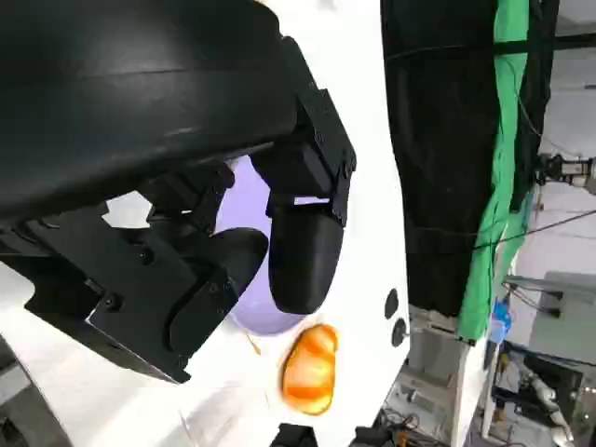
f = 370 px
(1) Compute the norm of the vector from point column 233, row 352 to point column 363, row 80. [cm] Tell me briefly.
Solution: Around 37.0 cm, point to point.
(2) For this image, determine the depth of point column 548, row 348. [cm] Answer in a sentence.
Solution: It's about 130.5 cm away.
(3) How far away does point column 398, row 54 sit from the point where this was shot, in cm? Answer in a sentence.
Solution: It's about 84.9 cm away.
